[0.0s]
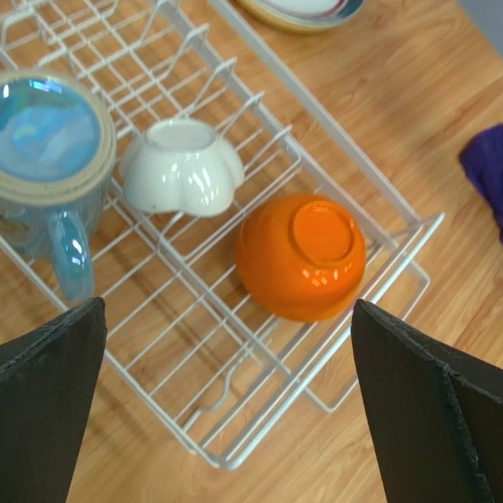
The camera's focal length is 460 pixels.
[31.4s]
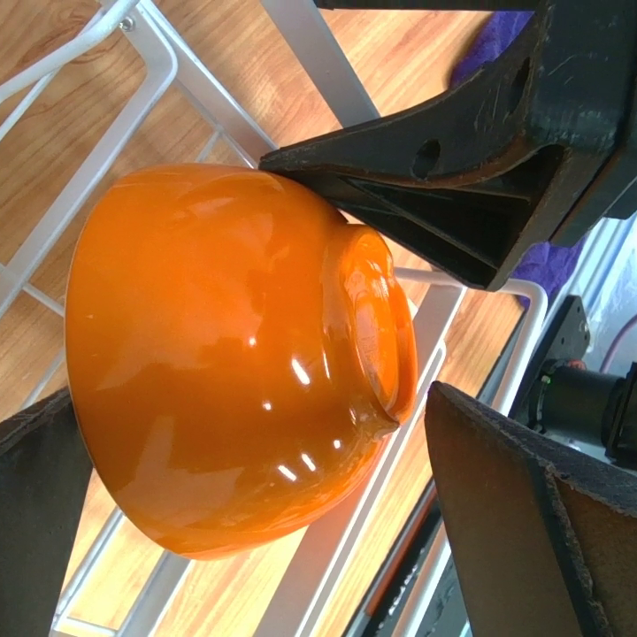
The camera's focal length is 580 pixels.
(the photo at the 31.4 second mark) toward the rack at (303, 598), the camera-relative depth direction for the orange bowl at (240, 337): farther
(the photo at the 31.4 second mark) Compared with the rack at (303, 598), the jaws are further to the left in the image.
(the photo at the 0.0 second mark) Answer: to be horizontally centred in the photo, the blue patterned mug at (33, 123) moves right.
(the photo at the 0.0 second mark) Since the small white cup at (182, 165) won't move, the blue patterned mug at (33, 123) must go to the right in the image to meet it.
